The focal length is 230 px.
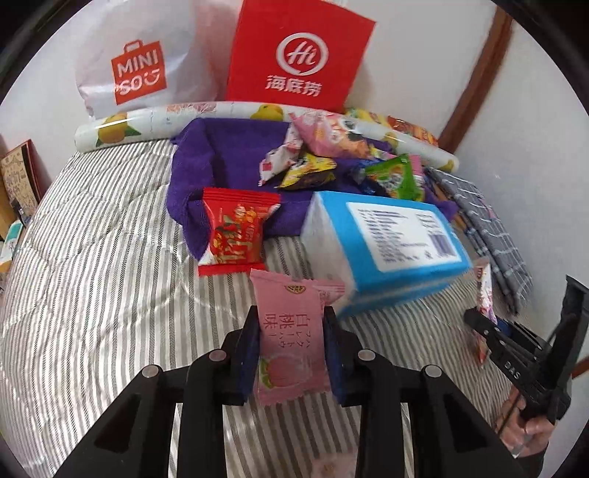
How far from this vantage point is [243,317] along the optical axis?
0.520ft

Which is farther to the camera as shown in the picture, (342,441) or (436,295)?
(436,295)

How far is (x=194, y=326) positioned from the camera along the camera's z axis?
0.474ft

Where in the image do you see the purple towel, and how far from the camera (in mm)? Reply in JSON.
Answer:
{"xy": [205, 161], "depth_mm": 201}

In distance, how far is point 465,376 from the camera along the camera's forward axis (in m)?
0.158

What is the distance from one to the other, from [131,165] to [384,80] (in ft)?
1.913

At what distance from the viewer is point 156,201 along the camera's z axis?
206mm

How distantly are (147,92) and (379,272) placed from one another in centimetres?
38.3

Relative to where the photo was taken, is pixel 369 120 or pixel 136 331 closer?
pixel 136 331

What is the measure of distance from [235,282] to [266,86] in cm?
33.5

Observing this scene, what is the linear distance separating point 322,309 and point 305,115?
182 mm

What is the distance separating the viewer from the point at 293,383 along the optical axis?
98 millimetres

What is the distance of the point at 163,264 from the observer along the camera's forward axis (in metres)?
0.167

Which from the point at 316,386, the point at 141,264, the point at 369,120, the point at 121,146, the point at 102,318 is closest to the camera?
the point at 316,386

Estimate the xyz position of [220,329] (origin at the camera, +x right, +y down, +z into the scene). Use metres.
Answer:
(-0.049, 0.052, 0.148)

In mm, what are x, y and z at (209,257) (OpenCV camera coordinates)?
(-60, 2, 162)

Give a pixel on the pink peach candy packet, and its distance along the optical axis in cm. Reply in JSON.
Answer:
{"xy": [291, 341], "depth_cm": 10.2}

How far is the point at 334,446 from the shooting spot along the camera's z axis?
0.111 metres

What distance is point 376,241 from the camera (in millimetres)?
151
